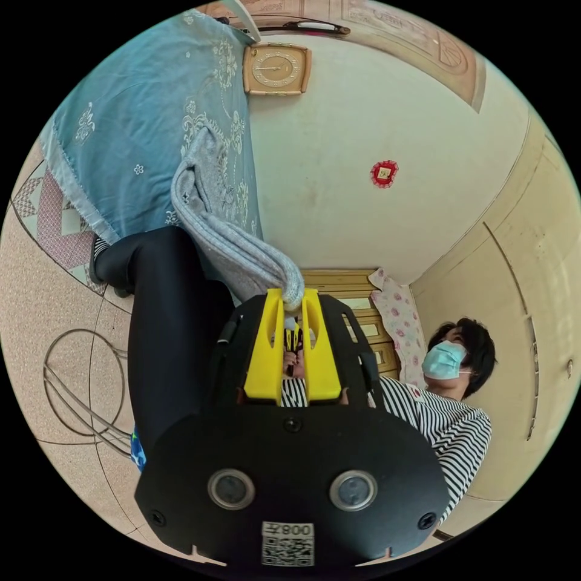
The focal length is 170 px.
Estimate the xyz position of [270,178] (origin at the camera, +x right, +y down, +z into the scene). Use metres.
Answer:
(-0.131, -0.695, 0.881)

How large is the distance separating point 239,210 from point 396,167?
99.0 cm

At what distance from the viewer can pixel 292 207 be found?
109.6cm

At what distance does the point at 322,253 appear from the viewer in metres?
1.577

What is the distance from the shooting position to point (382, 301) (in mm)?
1586

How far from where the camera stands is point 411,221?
1.160 m

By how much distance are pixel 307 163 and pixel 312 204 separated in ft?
1.007

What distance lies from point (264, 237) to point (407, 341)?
160.0 cm

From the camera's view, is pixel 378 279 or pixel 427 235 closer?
pixel 427 235

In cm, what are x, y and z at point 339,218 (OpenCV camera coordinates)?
(35.7, -57.1, 119.4)

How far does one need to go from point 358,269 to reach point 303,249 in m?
0.705

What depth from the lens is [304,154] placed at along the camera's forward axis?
0.749 meters

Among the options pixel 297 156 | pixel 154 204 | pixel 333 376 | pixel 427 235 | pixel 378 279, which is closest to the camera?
pixel 333 376

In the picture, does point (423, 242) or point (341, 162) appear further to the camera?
point (423, 242)

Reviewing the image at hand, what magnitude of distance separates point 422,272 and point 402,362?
54.01 inches

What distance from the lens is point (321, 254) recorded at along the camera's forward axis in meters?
1.585

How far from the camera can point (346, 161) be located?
77.9cm

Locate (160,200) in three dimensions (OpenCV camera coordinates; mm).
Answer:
(-224, -158, 207)

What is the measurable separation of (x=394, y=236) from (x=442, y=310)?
119.7 centimetres

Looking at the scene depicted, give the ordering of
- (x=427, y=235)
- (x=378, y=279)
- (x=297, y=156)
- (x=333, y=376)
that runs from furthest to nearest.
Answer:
(x=378, y=279), (x=427, y=235), (x=297, y=156), (x=333, y=376)

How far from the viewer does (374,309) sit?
159.4 cm

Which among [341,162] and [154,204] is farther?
[341,162]

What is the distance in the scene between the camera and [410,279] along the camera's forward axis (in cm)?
206.3
